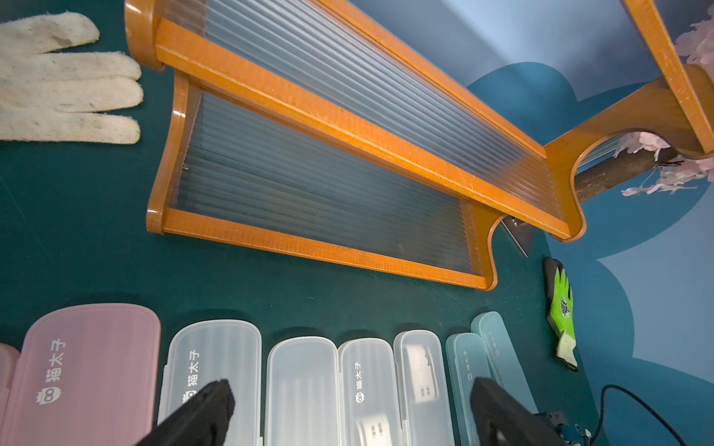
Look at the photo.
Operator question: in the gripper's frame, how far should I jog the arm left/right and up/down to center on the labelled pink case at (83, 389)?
7.3 in left and 2.9 in down
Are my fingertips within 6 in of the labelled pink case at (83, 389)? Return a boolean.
false
